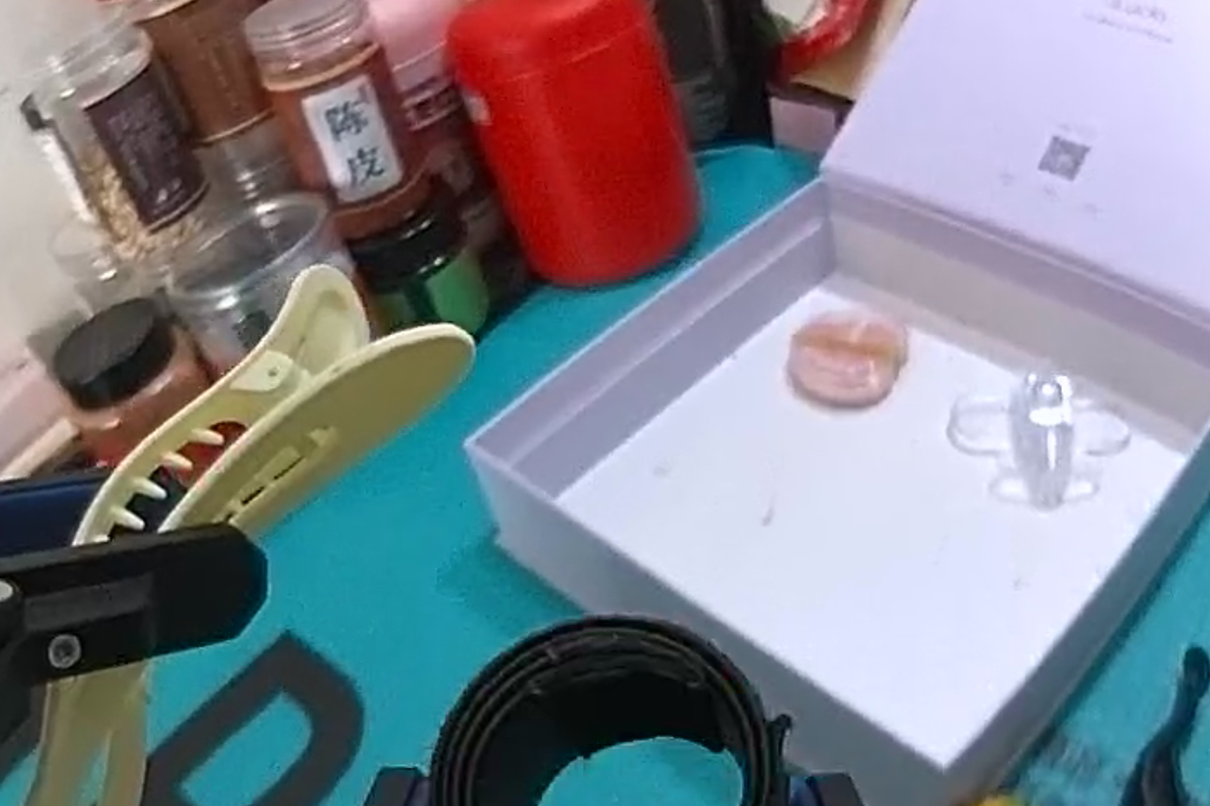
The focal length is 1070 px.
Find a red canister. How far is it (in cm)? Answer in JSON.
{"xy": [556, 61], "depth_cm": 46.1}
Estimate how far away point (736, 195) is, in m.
0.568
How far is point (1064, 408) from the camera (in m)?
0.414
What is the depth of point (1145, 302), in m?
0.378
